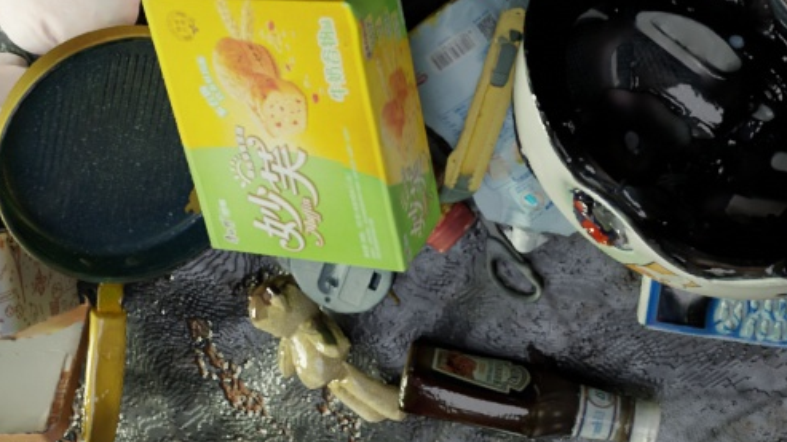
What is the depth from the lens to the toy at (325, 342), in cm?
114.4
